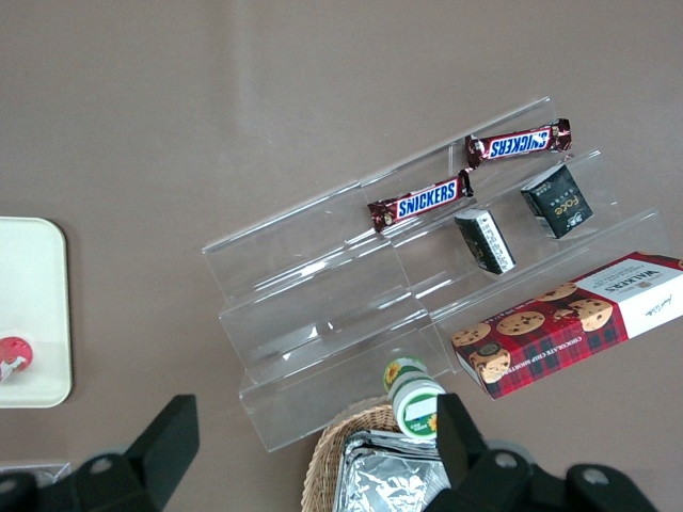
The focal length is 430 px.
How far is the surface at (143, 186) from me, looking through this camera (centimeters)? 55.4
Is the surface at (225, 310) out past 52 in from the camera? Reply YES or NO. NO
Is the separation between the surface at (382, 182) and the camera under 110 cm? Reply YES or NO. YES
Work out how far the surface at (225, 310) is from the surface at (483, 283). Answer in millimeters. 355
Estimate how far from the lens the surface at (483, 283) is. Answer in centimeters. 58.8
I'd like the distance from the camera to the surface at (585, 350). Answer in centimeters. 40.1
